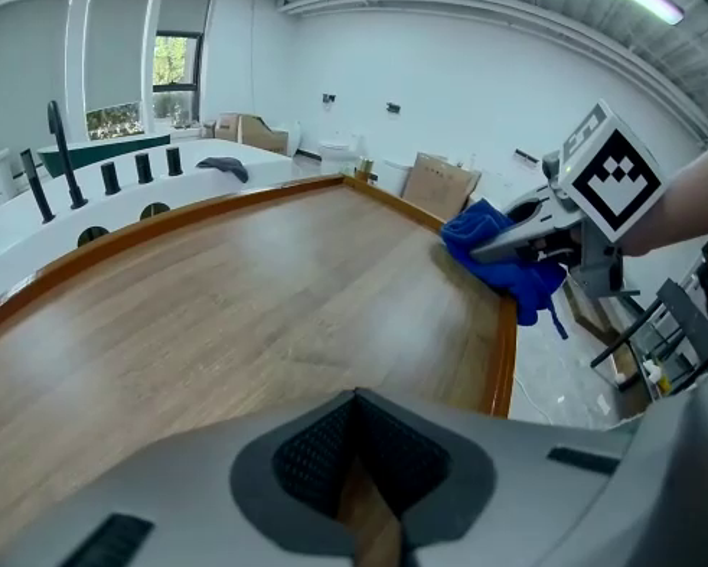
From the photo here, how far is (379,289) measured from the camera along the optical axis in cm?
18.0

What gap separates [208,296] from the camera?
0.132 metres

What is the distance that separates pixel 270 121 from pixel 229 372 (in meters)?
4.748

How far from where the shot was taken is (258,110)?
121.78 inches

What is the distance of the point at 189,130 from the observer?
95.07 inches

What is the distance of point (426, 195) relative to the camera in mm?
2171

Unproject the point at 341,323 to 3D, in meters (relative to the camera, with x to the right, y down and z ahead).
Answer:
(-0.009, 0.027, 0.145)

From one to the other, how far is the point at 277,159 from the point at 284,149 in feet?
8.131

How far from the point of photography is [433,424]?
6.6 cm

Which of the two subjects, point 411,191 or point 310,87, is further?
point 310,87

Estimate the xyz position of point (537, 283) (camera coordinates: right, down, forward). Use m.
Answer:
(0.187, 0.000, 0.186)

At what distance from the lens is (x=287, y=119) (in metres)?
3.432

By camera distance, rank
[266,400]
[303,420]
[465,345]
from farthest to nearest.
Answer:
[465,345] > [266,400] > [303,420]

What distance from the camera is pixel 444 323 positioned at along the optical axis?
0.170m

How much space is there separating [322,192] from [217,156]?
801mm

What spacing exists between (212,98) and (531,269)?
429.9 cm

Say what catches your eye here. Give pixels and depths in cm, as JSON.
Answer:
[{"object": "cloth", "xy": [505, 276], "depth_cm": 20.4}]

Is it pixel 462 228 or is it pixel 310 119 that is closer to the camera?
pixel 462 228
